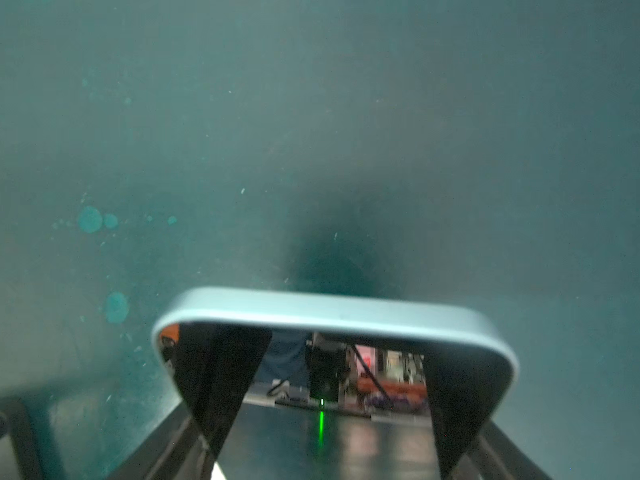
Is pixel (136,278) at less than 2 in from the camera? No
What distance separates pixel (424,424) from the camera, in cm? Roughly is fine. 10
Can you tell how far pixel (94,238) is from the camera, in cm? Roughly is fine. 14
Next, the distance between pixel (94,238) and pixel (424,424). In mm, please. 169
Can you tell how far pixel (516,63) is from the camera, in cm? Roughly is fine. 12
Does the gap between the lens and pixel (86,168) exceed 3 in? Yes
